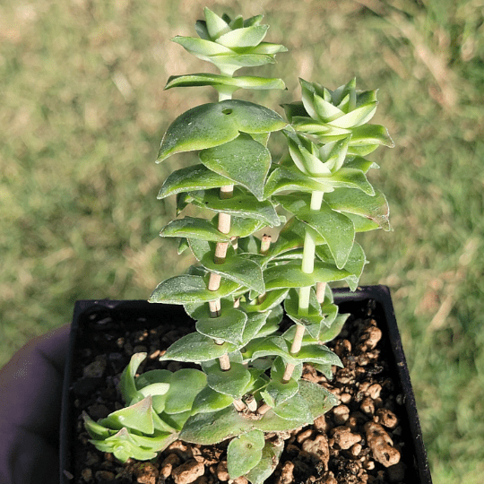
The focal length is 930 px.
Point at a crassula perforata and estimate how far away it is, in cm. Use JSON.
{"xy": [253, 263], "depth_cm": 14.6}
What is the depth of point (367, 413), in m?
0.19
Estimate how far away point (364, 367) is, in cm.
20.1
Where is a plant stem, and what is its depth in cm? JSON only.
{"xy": [221, 259], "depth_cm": 15.2}
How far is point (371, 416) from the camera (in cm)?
19.3
